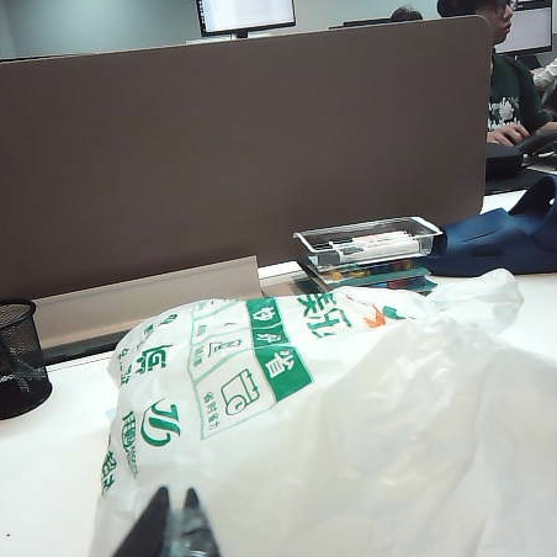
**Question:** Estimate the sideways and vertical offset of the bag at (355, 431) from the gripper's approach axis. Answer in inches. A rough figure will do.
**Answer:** right by 3; down by 5

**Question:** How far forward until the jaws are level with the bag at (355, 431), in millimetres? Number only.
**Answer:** 140

